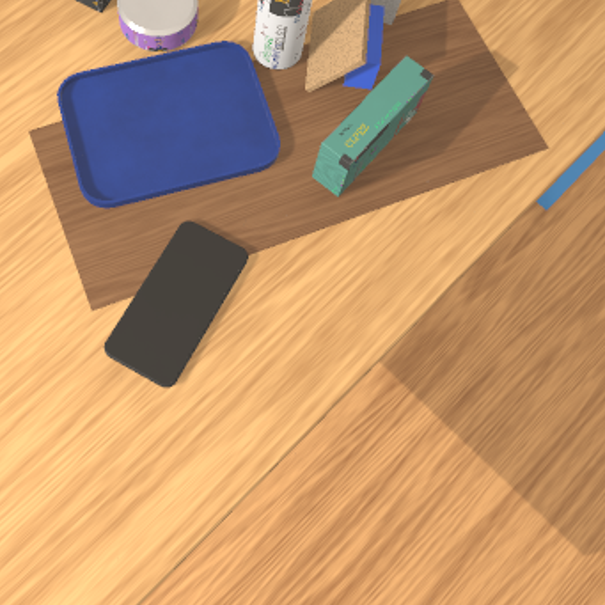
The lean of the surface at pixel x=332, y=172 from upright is 0°.
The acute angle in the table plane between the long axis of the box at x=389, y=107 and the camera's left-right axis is 51°.
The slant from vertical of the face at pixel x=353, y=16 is 38°.
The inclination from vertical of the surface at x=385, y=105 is 90°.
